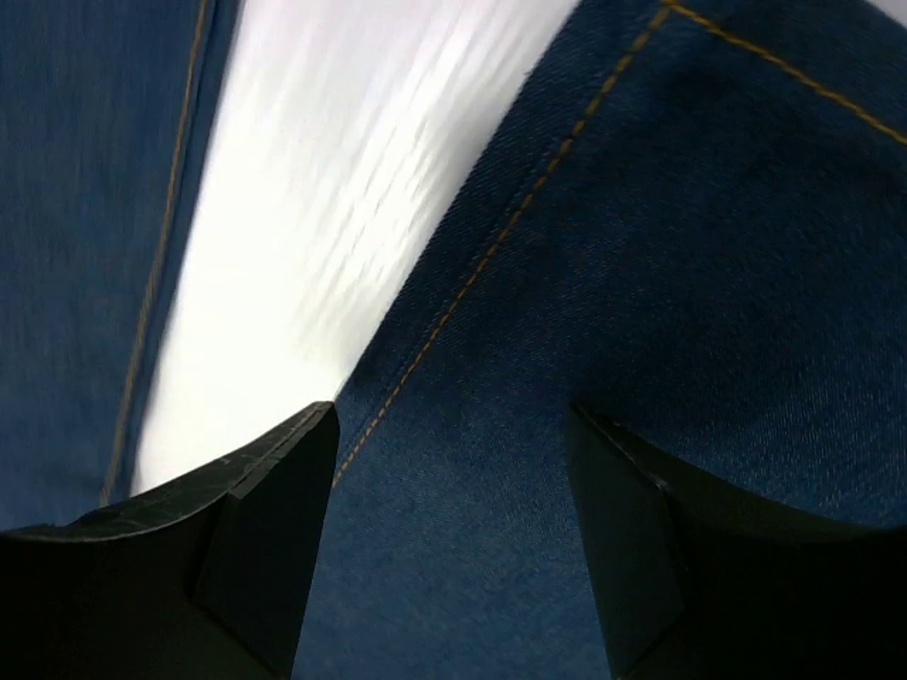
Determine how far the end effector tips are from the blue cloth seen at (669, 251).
~68 mm
